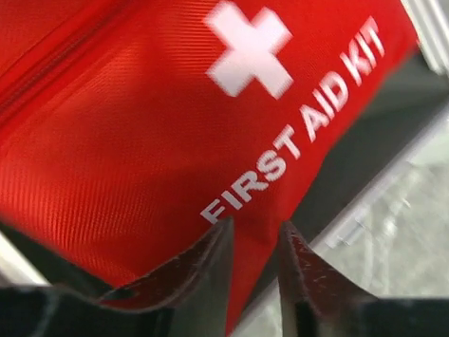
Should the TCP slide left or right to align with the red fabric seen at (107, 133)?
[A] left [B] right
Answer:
A
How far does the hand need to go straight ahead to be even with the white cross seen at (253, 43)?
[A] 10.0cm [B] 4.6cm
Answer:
B
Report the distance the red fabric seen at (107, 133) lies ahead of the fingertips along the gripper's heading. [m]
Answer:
0.007m
